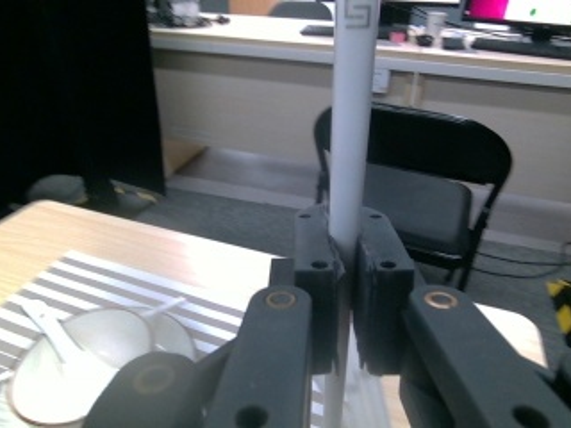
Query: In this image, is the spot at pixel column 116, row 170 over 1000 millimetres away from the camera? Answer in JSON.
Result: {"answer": true}
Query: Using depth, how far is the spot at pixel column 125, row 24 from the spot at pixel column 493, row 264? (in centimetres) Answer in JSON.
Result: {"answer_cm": 161.7}
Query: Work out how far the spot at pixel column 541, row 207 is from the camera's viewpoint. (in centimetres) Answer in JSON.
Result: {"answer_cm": 164.9}
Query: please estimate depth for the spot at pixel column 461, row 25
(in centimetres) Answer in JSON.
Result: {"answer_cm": 154.4}
